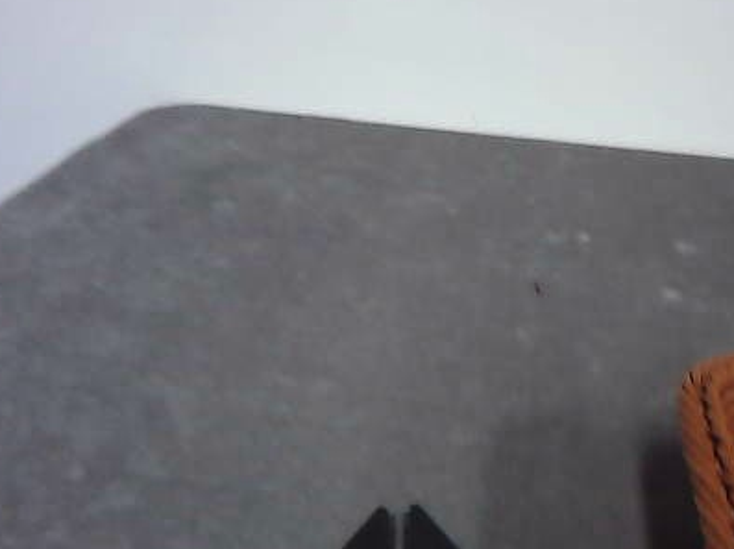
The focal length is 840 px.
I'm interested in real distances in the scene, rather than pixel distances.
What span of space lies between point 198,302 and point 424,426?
155 millimetres

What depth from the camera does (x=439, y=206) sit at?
598mm

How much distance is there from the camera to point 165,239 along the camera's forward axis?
52.5 centimetres

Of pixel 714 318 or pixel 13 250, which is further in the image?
pixel 13 250

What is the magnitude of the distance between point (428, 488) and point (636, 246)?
287mm

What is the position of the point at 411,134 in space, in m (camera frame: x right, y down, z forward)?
(0.039, -0.122, 0.741)

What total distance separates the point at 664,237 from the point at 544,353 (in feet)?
0.618

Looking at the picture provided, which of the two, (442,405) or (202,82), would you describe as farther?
(202,82)

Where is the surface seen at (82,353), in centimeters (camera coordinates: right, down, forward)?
(-13.6, 3.8, 40.9)

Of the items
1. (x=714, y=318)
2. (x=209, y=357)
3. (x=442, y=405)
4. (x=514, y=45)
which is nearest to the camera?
(x=442, y=405)

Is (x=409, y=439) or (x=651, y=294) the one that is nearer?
(x=409, y=439)

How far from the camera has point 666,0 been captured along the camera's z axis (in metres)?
0.676

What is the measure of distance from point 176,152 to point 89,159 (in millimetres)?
64

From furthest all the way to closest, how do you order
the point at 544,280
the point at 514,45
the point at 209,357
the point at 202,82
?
the point at 202,82 → the point at 514,45 → the point at 544,280 → the point at 209,357

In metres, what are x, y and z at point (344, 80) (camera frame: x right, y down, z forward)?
(-0.019, -0.170, 0.753)

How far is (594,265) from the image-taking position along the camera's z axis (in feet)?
1.708

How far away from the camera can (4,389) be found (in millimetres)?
382

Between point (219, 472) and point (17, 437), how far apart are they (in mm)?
87

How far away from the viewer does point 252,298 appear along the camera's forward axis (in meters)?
0.464

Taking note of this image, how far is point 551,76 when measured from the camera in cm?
71.9

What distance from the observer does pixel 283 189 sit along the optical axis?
0.610 metres

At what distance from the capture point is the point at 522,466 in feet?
1.134

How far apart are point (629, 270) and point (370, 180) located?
21.0cm
